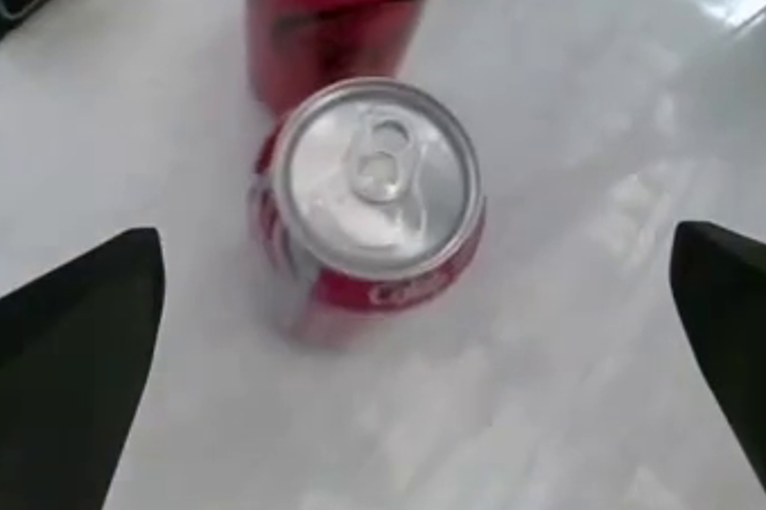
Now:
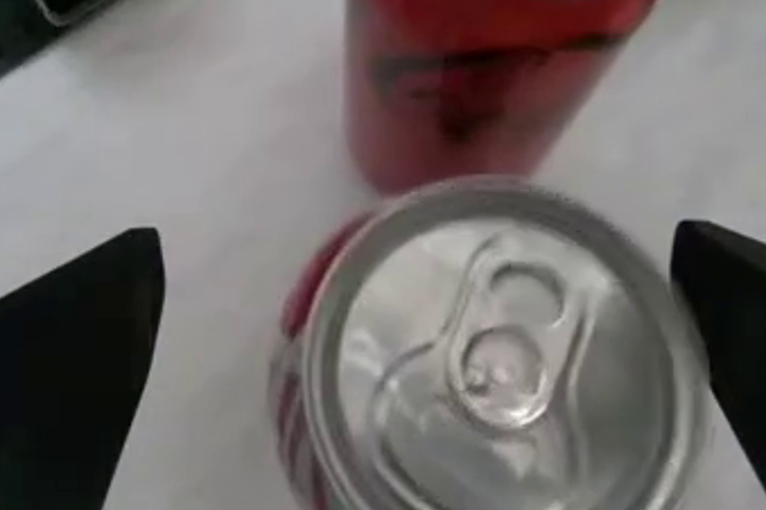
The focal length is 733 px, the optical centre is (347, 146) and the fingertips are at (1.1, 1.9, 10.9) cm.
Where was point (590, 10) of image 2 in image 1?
out of view
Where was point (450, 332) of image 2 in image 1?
[349, 160]
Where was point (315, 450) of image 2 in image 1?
[284, 226]
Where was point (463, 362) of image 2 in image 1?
[359, 173]
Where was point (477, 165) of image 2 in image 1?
[348, 83]
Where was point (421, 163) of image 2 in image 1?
[308, 84]
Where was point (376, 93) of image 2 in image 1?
[272, 43]
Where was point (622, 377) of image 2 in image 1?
[442, 173]
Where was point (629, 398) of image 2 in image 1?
[446, 180]
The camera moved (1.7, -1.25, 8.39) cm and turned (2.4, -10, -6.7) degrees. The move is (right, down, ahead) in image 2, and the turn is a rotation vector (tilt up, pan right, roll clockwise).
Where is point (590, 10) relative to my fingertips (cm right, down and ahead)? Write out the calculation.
In image 1: out of view, so can't triangulate
Depth ≈ 12.5 cm
Right of the camera = (x − centre x) × depth / focal length = (590 − 347) × 12.5 / 733 = 4.1 cm
Down from the camera = (y − centre y) × depth / focal length = (10 − 146) × 12.5 / 733 = -2.3 cm
Offset = (right, down, depth) − fingertips = (4.1, -2.3, 12.5) − (1.1, 1.9, 10.9) = (3.0, -4.2, 1.6) cm
If I closed now, would that point be between the fingertips? no
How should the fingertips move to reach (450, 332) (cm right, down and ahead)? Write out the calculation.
In image 1: (349, 160)
Lens distortion: small
With the camera's turn undone = (349, 160) rotated by (-2.4, 10, 6.7) degrees = (475, 199)
Disparity in y = 199 − 332 = -133 px
Pixels from centre = 199 − 146 = 53 px
Depth = (focal length × move down − pixels from centre × move ahead) / disparity = (733 × (-1.25) − 53 × 8.39) / (-133) = (-916.25 − 444.67) / (-133) = -1360.92 / (-133) = 10.2 cm
Right of the camera = (x − centre x) × depth / focal length = (450 − 347) × 10.2 / 733 = 1.4 cm
Down from the camera = (y − centre y) × depth / focal length = (332 − 146) × 10.2 / 733 = 2.6 cm
Offset = (right, down, depth) − fingertips = (1.4, 2.6, 10.2) − (1.1, 1.9, 10.9) = (0.3, 0.7, -0.7) cm
If I closed now, would that point be between the fingertips? yes
